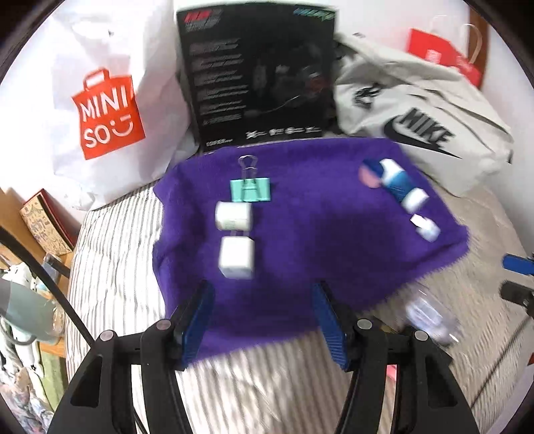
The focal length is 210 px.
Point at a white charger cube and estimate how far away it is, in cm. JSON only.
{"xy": [236, 256], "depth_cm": 16.9}
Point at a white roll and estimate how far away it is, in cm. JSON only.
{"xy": [232, 216], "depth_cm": 19.4}
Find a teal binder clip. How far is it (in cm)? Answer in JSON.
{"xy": [249, 189], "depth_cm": 22.6}
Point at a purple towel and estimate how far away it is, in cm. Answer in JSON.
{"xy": [323, 225], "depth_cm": 21.5}
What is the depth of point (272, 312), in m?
0.166
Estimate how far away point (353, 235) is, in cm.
20.6
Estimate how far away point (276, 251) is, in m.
0.199
